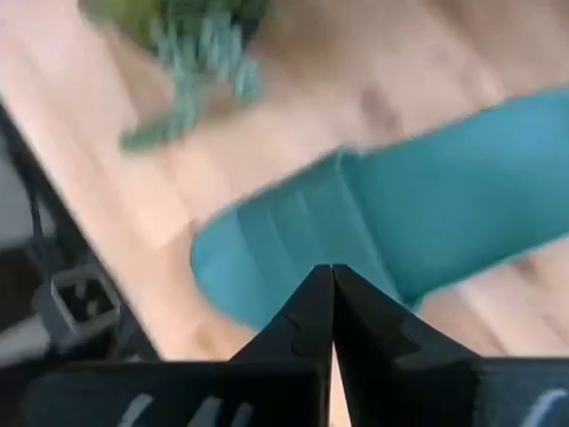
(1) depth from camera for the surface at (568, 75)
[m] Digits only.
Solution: 0.217
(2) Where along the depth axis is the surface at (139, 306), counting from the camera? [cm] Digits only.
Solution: 31.9
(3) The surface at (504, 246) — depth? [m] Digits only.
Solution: 0.218
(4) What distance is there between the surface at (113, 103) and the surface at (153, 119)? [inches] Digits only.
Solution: 1.7
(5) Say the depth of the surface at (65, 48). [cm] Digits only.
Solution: 32.8
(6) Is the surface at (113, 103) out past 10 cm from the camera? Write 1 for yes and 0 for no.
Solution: 1
